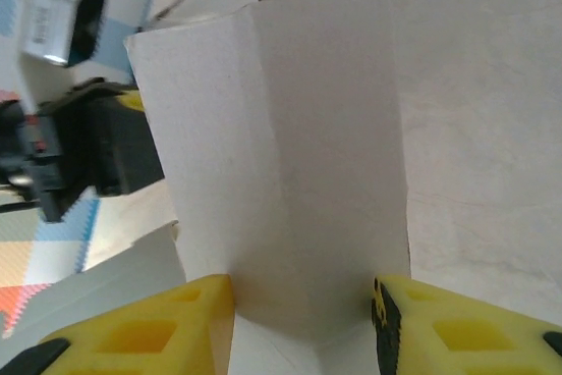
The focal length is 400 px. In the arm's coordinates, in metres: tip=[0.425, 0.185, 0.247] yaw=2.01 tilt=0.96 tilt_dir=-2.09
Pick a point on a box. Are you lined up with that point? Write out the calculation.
Box: at (280, 122)
Spot straight below the gripper: (302, 295)
Gap right in the picture ≈ 0.014 m (measured in the arm's xy plane; from this camera angle, the point appears left of the landing spot)
Gap up in the picture ≈ 0.033 m
Picture right, in the arm's axes = (cos(yaw), sin(yaw)) = (cos(2.01), sin(2.01)) = (-0.425, 0.905)
Picture up, in the arm's axes = (-sin(yaw), cos(yaw)) = (-0.905, -0.425)
Move = gap right × picture right + gap up × picture up = 0.014 × (-0.425, 0.905) + 0.033 × (-0.905, -0.425) = (-0.036, -0.001) m
Goal = tip + move = (0.425, 0.185) + (-0.036, -0.001) = (0.389, 0.184) m
Length of the move = √((-0.036)² + (-0.001)²) = 0.036 m
Lined up (within 0.02 m)? 0.036 ≥ 0.02, so no
